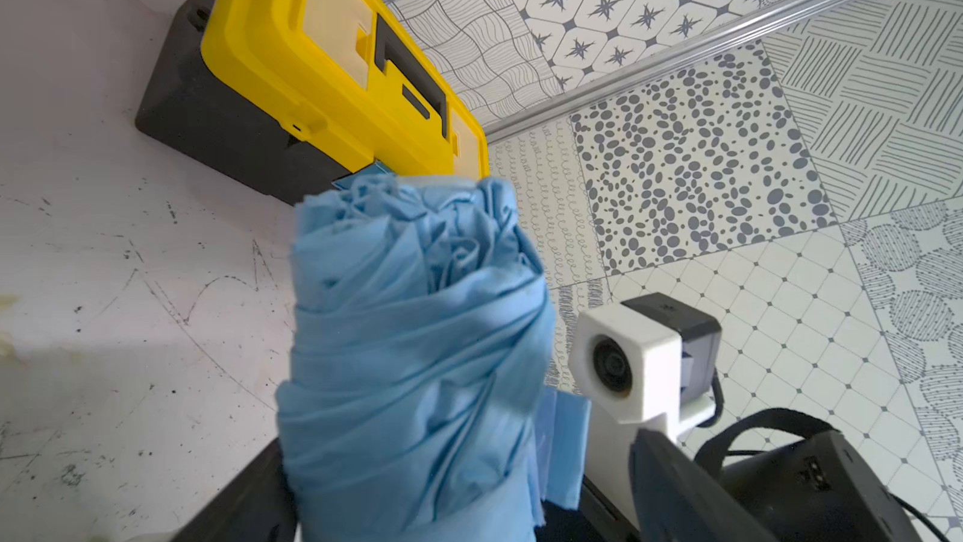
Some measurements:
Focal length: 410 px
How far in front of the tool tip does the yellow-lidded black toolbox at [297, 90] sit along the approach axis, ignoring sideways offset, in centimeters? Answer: 25.3
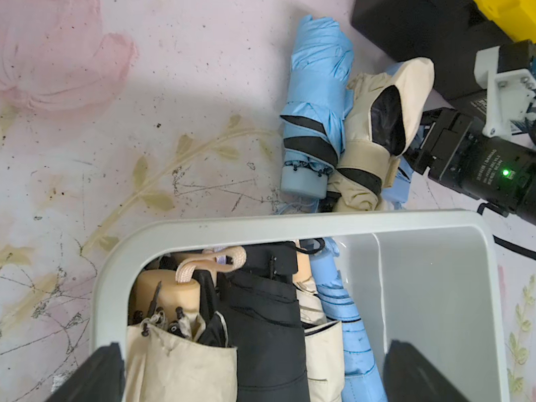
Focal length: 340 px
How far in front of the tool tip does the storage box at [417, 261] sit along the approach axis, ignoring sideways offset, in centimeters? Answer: 18.4
